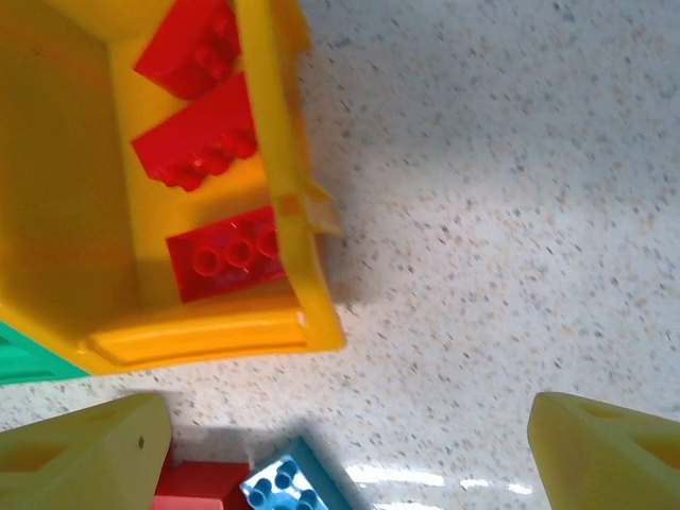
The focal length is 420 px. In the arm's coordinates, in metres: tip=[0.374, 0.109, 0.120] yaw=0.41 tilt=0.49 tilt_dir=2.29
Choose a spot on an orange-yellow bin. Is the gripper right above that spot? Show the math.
Orange-yellow bin: pixel (88, 289)
Going straight down, the gripper lands at: (382, 331)
Offset right in the image ≈ -0.126 m
Offset up in the image ≈ 0.022 m
Image right, in the arm's axes = (cos(yaw), sin(yaw)) = (cos(0.41), sin(0.41)) = (0.917, 0.399)
Image up, in the arm's axes = (-sin(yaw), cos(yaw)) = (-0.399, 0.917)
Move = offset right * image right + offset up * image up = -0.126 * (0.917, 0.399) + 0.022 * (-0.399, 0.917) = (-0.124, -0.030) m
Goal = tip + move = (0.374, 0.109) + (-0.124, -0.030) = (0.250, 0.079) m
Length of the move = sqrt((-0.124)^2 + (-0.030)^2) = 0.128 m
Lined up (within 0.02 m)? 0.128 >= 0.02, so no
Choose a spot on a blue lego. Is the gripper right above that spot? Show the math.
Blue lego: pixel (289, 480)
Going straight down, the gripper lands at: (382, 331)
Offset right in the image ≈ -0.042 m
Offset up in the image ≈ -0.067 m
Image right, in the arm's axes = (cos(yaw), sin(yaw)) = (cos(0.41), sin(0.41)) = (0.917, 0.399)
Image up, in the arm's axes = (-sin(yaw), cos(yaw)) = (-0.399, 0.917)
Move = offset right * image right + offset up * image up = -0.042 * (0.917, 0.399) + (-0.067) * (-0.399, 0.917) = (-0.012, -0.078) m
Goal = tip + move = (0.374, 0.109) + (-0.012, -0.078) = (0.362, 0.031) m
Length of the move = sqrt((-0.012)^2 + (-0.078)^2) = 0.079 m
Lined up (within 0.02 m)? 0.079 >= 0.02, so no
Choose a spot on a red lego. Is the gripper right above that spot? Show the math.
Red lego: pixel (192, 52)
Going straight down, the gripper lands at: (382, 331)
Offset right in the image ≈ -0.079 m
Offset up in the image ≈ 0.126 m
Image right, in the arm's axes = (cos(yaw), sin(yaw)) = (cos(0.41), sin(0.41)) = (0.917, 0.399)
Image up, in the arm's axes = (-sin(yaw), cos(yaw)) = (-0.399, 0.917)
Move = offset right * image right + offset up * image up = -0.079 * (0.917, 0.399) + 0.126 * (-0.399, 0.917) = (-0.123, 0.084) m
Goal = tip + move = (0.374, 0.109) + (-0.123, 0.084) = (0.251, 0.193) m
Length of the move = sqrt((-0.123)^2 + 0.084^2) = 0.149 m
Lined up (within 0.02 m)? 0.149 >= 0.02, so no
